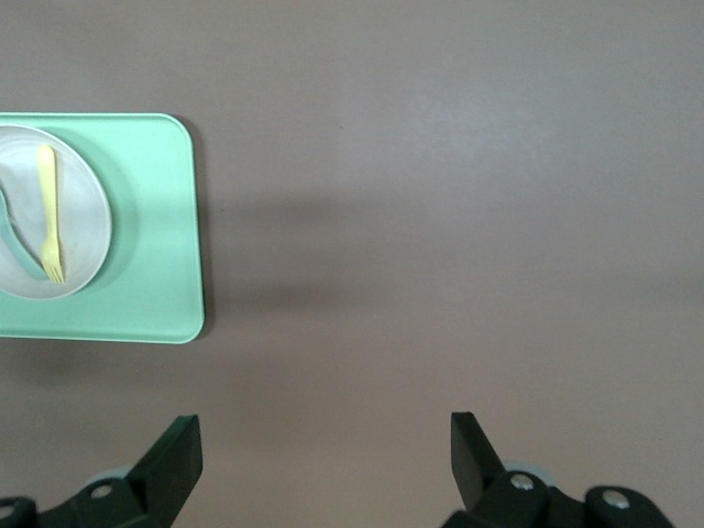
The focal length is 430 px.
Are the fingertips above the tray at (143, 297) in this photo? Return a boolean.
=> false
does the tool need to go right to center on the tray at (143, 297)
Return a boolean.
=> false
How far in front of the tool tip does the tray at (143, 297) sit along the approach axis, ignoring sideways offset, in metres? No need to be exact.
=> ~0.35 m
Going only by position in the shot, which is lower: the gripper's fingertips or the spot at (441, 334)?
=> the gripper's fingertips
